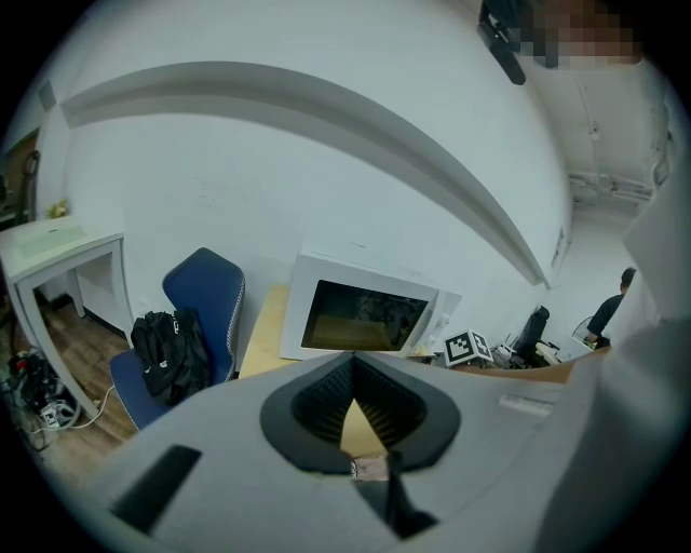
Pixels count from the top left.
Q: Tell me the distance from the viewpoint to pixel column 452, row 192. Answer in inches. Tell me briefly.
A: Pixel column 452, row 192 is at a depth of 29.7 in.
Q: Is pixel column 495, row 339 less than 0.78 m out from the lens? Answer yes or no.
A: no
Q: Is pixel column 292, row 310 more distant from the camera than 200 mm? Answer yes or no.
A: yes
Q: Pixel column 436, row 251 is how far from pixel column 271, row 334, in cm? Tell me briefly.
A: Pixel column 271, row 334 and pixel column 436, row 251 sit about 88.4 cm from each other.
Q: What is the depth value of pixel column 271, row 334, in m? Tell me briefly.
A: Seen from the camera, pixel column 271, row 334 lies at a depth of 0.391 m.
